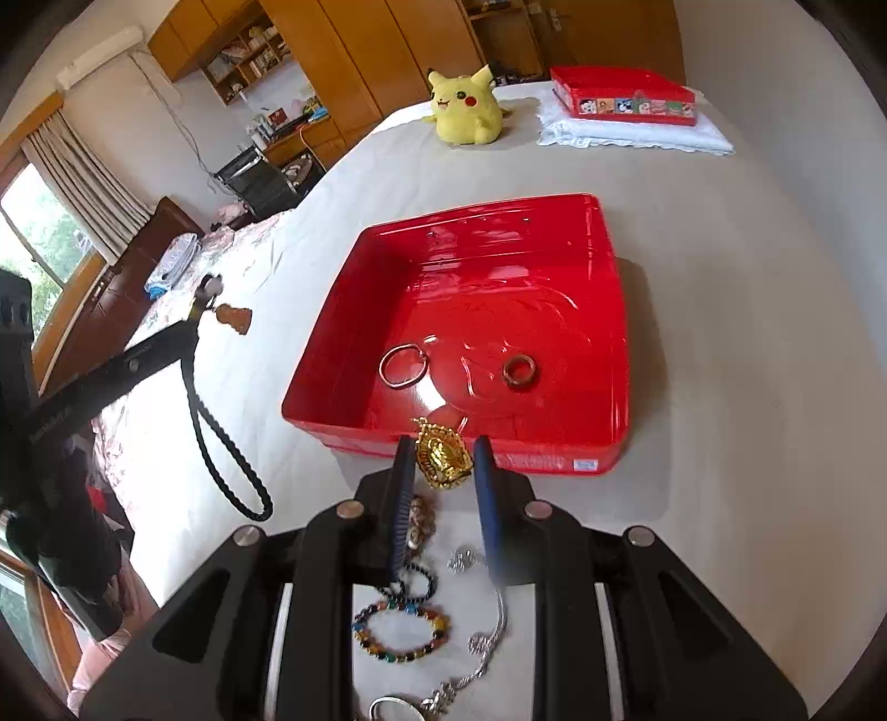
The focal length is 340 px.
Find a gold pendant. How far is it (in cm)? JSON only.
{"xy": [442, 454], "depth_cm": 11.9}
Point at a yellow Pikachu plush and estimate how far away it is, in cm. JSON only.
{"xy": [466, 111], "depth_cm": 45.9}
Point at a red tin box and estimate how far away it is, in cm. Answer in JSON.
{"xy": [478, 284], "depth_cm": 34.1}
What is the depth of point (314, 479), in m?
0.285
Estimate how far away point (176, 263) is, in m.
1.594
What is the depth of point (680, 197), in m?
0.314
